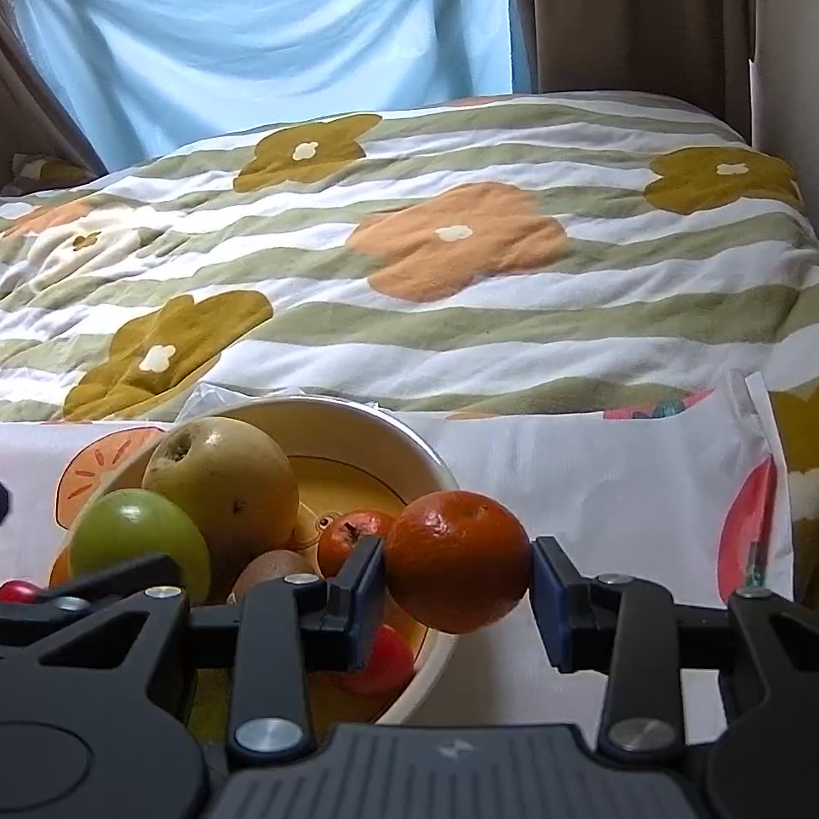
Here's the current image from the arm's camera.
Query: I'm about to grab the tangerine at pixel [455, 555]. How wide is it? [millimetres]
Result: Around 31 millimetres across.
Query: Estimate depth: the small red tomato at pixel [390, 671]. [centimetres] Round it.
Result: Looks like 21 centimetres.
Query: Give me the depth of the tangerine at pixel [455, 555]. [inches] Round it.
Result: 5 inches.
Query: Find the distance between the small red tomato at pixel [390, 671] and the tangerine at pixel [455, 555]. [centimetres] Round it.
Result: About 11 centimetres.
